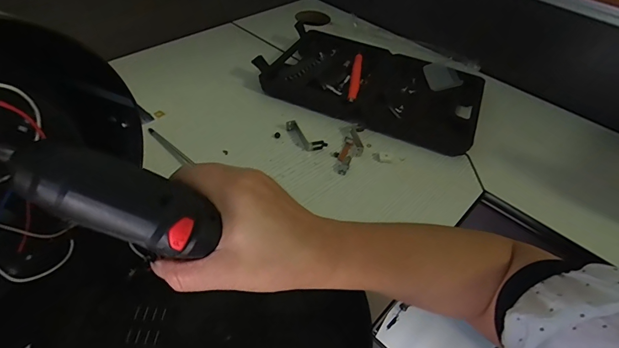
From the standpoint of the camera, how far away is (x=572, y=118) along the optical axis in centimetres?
62.3

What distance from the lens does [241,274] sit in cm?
21.4

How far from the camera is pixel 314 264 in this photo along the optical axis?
224mm

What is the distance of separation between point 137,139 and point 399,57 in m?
0.49

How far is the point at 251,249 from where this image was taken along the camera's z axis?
0.21 m

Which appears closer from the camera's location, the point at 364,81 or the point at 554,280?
the point at 554,280

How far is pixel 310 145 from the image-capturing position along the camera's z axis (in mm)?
502

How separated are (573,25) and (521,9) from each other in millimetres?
82

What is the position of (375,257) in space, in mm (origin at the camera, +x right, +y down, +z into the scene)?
(47, 60, 260)

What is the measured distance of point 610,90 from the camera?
0.61 meters

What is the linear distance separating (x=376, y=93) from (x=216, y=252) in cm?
44.4

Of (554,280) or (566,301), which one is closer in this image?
(566,301)

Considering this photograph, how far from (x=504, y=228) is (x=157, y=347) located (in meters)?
0.43

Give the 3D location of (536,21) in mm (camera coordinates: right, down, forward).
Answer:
(393, -264, 626)

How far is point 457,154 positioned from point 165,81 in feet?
1.54

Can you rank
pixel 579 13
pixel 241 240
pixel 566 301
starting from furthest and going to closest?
1. pixel 579 13
2. pixel 566 301
3. pixel 241 240

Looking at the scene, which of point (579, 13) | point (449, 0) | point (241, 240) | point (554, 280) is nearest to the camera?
point (241, 240)

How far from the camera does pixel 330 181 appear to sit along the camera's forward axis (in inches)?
18.77

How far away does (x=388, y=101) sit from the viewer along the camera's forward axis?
589 millimetres

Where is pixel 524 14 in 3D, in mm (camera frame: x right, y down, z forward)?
(369, -274, 623)

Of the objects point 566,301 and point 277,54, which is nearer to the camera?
point 566,301

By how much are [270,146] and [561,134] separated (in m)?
0.52

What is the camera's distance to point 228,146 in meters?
0.50
